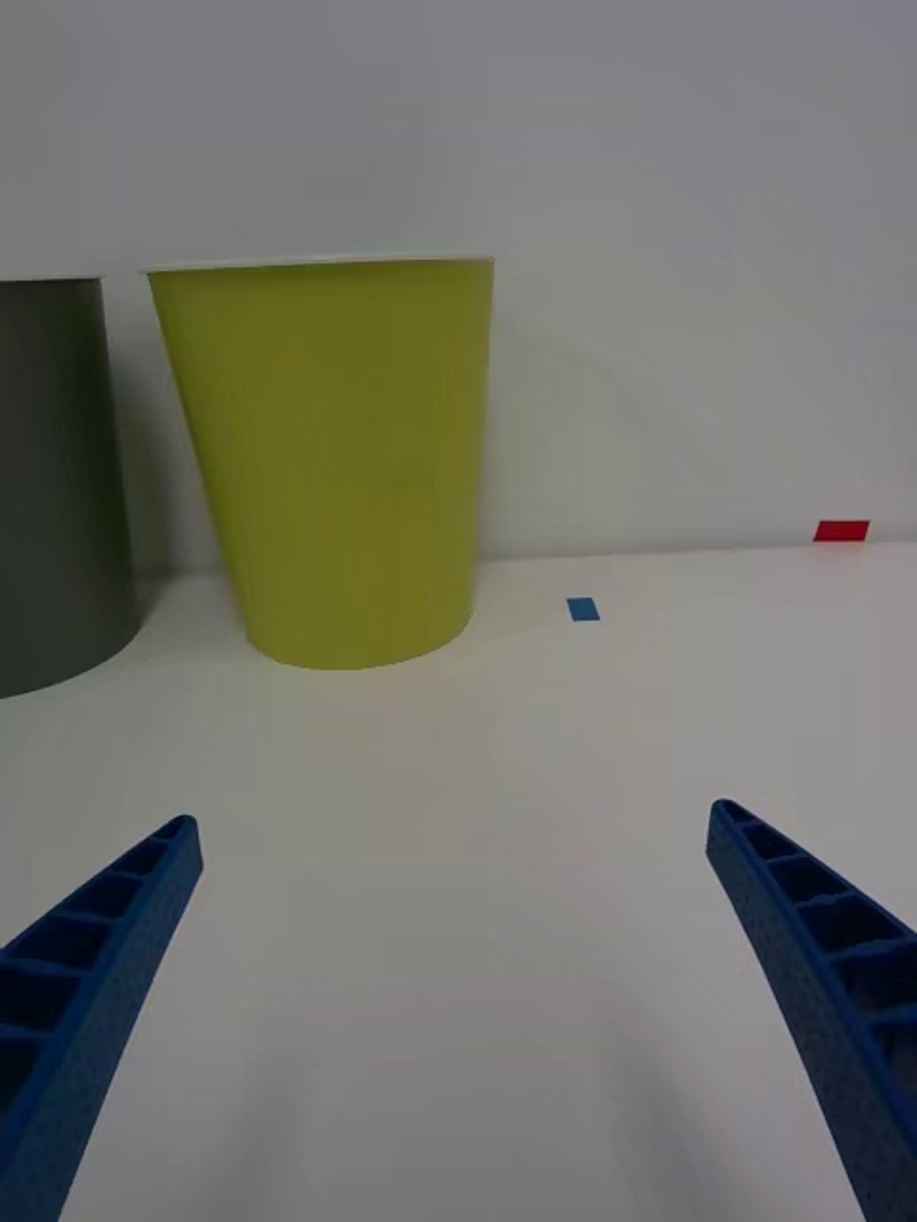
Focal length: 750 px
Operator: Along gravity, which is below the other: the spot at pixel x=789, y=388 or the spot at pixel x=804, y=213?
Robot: spot at pixel x=789, y=388
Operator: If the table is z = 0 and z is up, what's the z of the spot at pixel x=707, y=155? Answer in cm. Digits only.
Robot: 28.9
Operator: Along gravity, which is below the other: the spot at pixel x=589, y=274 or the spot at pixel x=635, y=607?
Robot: spot at pixel x=635, y=607
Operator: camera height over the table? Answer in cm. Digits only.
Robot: 22.4
